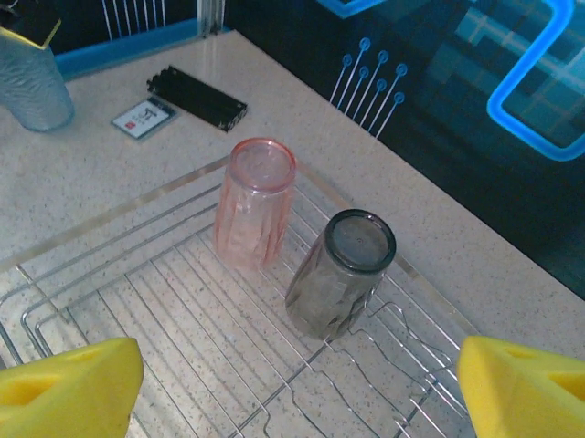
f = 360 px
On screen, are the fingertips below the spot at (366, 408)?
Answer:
No.
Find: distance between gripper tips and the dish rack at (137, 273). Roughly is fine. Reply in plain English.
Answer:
Around 36cm, I'd say.
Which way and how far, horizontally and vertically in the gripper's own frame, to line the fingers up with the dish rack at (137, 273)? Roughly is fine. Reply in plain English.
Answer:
Move the gripper 18cm to the left and 16cm down.
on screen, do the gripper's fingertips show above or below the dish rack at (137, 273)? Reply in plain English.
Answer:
In the picture, the gripper's fingertips are below the dish rack at (137, 273).
